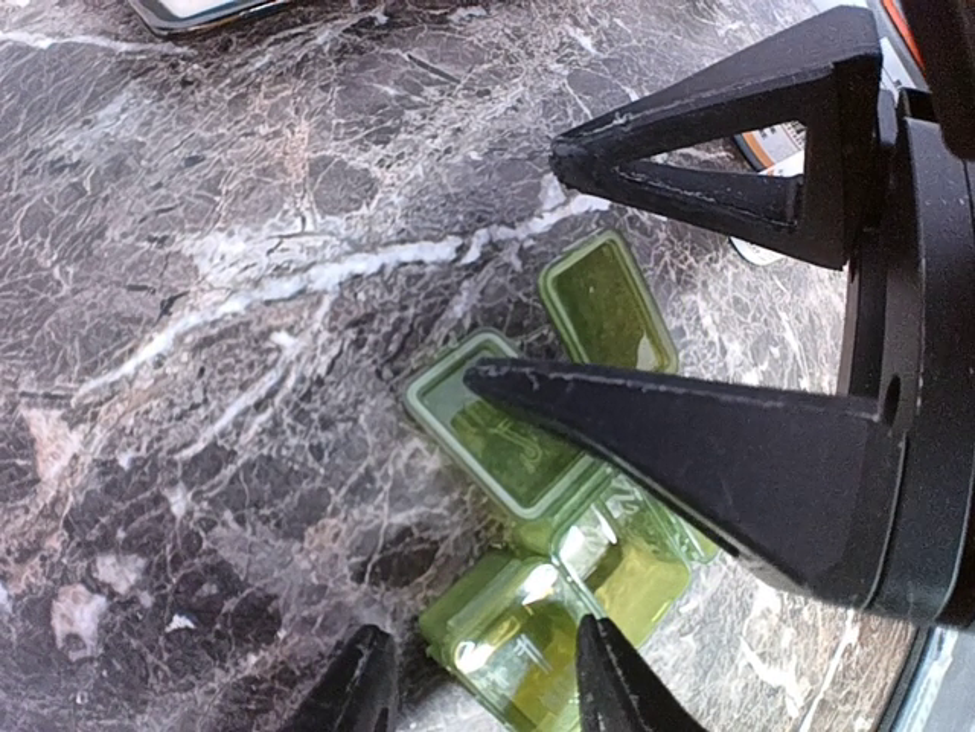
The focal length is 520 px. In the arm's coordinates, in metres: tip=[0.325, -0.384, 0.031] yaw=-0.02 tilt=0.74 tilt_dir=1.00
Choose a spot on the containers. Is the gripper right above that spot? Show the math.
Containers: at (491, 444)
Where the gripper would land: (487, 645)
Error right in the image: about 0.005 m
Error up in the image: about 0.040 m
Image right, in the arm's axes = (cos(yaw), sin(yaw)) = (cos(-0.02), sin(-0.02)) = (1.000, -0.020)
Image up, in the arm's axes = (-sin(yaw), cos(yaw)) = (0.020, 1.000)
Move = error right * image right + error up * image up = 0.005 * (1.000, -0.020) + 0.040 * (0.020, 1.000) = (0.006, 0.040) m
Target = tip + move = (0.325, -0.384) + (0.006, 0.040) = (0.331, -0.344) m
Distance to move = sqrt(0.006^2 + 0.040^2) = 0.040 m
Lined up (within 0.02 m)? 0.040 >= 0.02, so no
